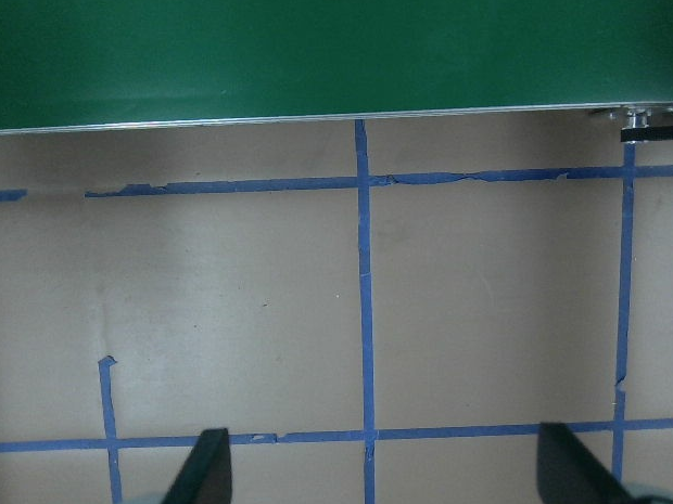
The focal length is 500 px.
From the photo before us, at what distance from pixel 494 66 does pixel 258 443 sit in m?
0.392

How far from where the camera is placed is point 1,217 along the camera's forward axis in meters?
0.461

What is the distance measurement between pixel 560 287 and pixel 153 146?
392 millimetres

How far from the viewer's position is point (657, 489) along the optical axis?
48.3 cm

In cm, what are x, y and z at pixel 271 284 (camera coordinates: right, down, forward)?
(-6.0, 3.0, 46.5)

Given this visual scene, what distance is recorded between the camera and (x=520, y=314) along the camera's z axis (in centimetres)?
46.5

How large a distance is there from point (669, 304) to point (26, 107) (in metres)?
0.568

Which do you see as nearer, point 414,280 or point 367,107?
point 367,107

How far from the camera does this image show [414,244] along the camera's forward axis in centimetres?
45.9

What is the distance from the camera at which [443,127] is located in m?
0.446

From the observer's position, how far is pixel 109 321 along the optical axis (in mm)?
471

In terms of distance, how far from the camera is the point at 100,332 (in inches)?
18.61

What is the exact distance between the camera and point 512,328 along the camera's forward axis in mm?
467

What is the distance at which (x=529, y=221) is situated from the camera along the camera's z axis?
455 mm

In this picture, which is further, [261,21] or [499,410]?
[499,410]

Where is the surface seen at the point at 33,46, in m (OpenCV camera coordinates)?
(-0.221, -0.151, 0.369)

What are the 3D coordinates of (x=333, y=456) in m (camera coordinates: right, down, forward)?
(-0.003, 0.198, 0.484)

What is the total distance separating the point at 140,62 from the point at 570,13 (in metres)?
0.318

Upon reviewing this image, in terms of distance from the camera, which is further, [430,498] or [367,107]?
[430,498]

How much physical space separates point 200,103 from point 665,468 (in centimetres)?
54.2

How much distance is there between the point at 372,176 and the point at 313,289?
11.8 cm
